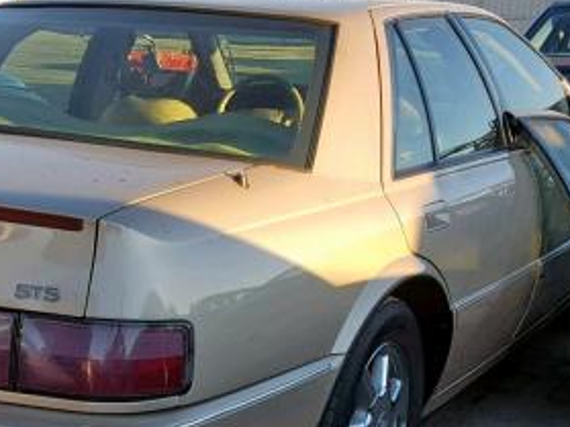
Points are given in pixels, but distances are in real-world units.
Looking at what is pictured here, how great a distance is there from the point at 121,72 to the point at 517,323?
1775mm

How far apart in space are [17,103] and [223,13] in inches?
27.2

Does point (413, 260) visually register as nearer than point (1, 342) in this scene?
No

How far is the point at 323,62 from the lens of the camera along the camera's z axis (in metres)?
3.61

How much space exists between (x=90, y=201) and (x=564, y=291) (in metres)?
2.91

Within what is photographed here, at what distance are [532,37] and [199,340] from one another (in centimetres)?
717

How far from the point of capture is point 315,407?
310cm

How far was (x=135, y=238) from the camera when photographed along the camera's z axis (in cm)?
260

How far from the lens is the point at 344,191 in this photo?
3364mm

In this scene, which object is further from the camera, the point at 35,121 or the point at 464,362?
the point at 464,362

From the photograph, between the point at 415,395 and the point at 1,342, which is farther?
the point at 415,395

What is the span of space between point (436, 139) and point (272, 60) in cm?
60

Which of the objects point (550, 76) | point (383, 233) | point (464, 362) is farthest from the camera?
point (550, 76)

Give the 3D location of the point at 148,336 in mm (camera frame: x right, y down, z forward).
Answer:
(-282, 253, 2582)

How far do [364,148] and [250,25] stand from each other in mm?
589

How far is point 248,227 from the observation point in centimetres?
291

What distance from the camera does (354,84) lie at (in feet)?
11.8

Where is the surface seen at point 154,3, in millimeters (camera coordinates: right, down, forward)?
(-417, -668, 4032)

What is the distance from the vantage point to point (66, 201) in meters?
2.68

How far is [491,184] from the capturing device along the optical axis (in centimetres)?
422

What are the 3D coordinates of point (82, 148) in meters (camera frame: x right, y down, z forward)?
(-0.52, -0.17, 3.25)

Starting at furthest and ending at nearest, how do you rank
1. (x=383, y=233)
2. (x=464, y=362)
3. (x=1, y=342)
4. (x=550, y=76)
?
(x=550, y=76), (x=464, y=362), (x=383, y=233), (x=1, y=342)

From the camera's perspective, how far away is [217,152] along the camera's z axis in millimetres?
3343
